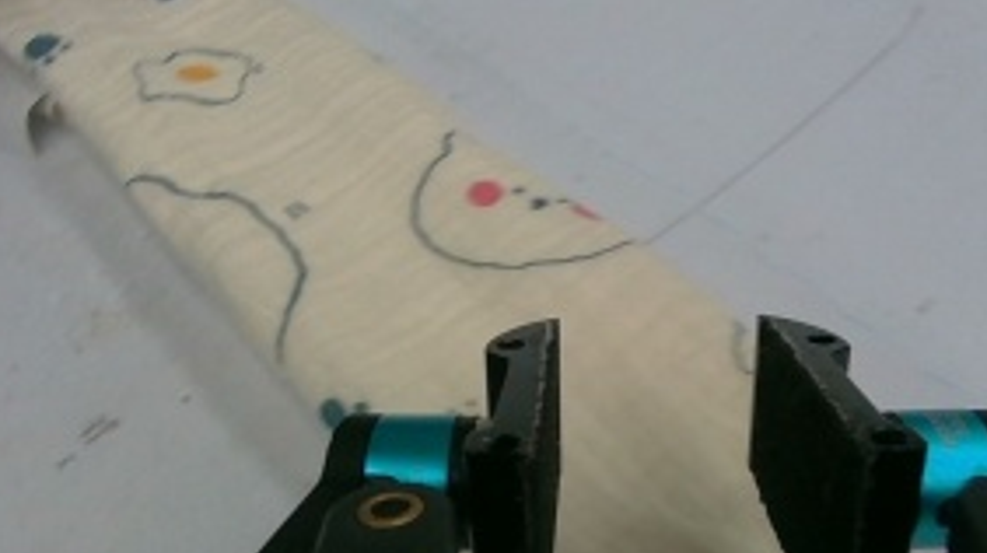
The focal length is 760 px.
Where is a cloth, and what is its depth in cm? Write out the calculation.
Position in the image: (383, 243)
Opposite edges: (291, 379), (531, 174)
Size in the image = sqrt((531 - 291)^2 + (379 - 174)^2) = 316 px
Physical size ≈ 6.5 cm
Depth = focal length * physical size / size in the image = 760 * 6.5 / 316 = 15.6 cm
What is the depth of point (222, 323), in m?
0.183
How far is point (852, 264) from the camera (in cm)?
16.7
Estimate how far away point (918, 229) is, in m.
0.169
